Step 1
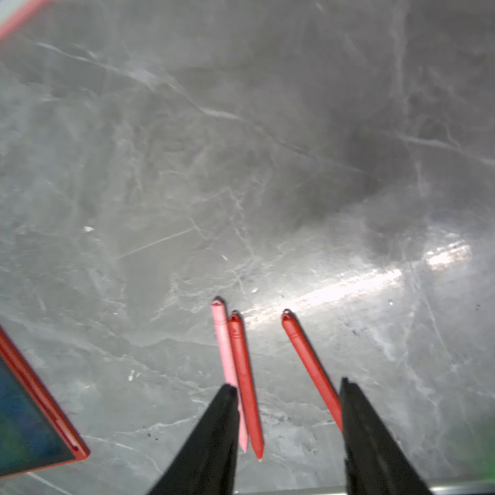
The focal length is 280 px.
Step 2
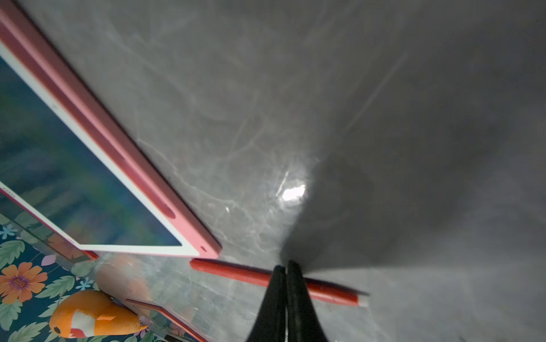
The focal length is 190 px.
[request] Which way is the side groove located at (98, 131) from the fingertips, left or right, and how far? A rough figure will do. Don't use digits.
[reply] Eight centimetres to the left.
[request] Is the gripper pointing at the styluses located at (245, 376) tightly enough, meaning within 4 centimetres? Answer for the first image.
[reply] No.
